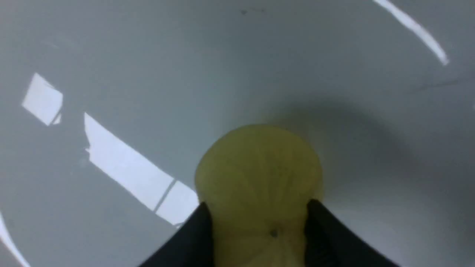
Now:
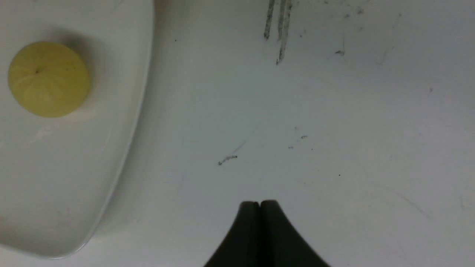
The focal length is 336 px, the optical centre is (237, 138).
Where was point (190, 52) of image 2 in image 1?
out of view
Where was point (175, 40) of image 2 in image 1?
out of view
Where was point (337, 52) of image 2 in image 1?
out of view
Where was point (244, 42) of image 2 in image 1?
out of view
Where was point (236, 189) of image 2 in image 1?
out of view
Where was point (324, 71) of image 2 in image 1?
out of view
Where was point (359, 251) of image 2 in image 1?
out of view
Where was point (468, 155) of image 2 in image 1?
out of view
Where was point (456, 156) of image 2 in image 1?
out of view
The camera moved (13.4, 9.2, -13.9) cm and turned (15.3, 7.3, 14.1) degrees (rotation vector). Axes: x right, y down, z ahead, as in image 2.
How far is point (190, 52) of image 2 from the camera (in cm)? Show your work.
Same point in image 1: out of view, so can't triangulate
Depth ≈ 27.1 cm
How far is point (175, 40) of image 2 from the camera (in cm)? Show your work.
Same point in image 1: out of view, so can't triangulate
Depth ≈ 27.2 cm
